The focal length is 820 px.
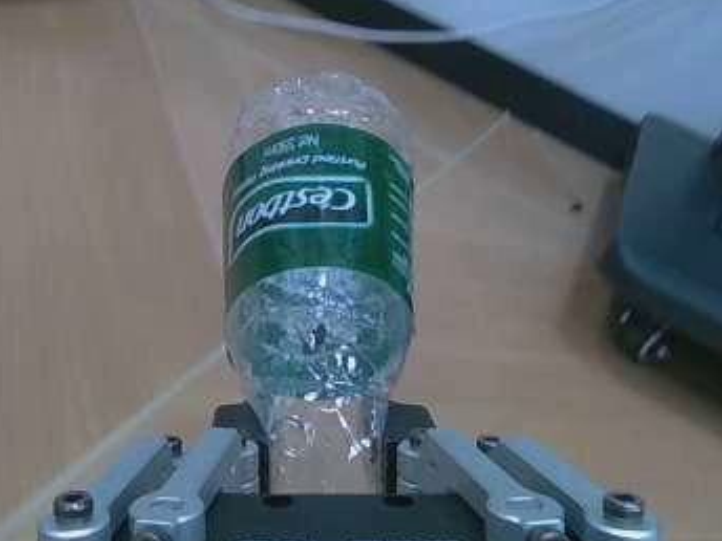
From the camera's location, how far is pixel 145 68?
69.0 centimetres

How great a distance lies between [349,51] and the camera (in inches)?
37.39

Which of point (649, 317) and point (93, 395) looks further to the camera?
point (649, 317)

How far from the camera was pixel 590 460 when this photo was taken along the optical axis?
0.482m

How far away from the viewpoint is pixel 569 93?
949mm

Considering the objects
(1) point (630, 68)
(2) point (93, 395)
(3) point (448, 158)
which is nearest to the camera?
(2) point (93, 395)

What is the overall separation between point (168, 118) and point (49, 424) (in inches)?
13.50

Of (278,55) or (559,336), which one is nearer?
(559,336)

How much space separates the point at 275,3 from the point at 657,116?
465 millimetres

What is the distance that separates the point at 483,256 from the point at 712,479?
21.9cm

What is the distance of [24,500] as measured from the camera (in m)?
0.307

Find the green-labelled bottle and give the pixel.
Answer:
(320,267)

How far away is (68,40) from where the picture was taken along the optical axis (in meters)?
0.671

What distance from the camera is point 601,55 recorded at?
92.4cm

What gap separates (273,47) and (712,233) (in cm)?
47.7

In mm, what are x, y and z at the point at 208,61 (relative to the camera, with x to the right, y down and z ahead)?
(-145, -198, 762)

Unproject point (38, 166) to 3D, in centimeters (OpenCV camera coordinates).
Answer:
(-20.3, -6.5, 49.8)

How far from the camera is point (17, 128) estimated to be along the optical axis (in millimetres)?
524
